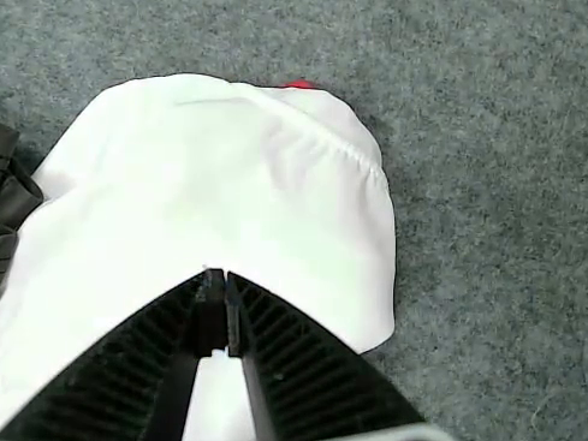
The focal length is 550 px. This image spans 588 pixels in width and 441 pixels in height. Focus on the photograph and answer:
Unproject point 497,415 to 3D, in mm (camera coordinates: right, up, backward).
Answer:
(92, -88, -263)

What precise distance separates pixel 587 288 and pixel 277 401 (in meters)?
0.220

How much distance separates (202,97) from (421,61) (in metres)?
0.106

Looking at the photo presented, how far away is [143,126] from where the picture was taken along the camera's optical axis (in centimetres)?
24.3

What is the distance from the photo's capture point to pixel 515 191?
0.863ft

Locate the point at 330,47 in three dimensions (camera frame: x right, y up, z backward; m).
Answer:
(0.017, 0.084, -0.264)

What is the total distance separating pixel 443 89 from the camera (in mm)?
264

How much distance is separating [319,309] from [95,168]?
0.121 metres

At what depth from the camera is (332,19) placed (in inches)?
10.40

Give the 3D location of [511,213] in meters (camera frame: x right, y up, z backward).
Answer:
(0.100, 0.004, -0.263)

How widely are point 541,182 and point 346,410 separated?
210mm

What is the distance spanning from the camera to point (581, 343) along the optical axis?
263 millimetres

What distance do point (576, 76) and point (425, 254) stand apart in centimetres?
10.8

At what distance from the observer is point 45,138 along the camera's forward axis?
26.1cm

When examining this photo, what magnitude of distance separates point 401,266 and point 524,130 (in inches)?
3.35

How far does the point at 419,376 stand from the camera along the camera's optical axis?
0.861ft

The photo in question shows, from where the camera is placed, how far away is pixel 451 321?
10.34 inches

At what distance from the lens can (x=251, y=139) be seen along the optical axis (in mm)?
230
